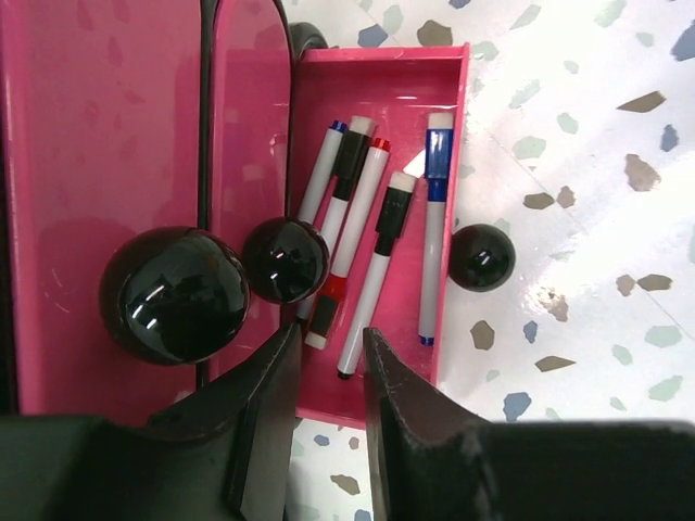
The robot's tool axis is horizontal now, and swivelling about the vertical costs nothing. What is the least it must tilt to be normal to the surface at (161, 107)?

About 2°.

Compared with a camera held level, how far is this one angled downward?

About 72°.

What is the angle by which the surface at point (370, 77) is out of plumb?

About 15°.

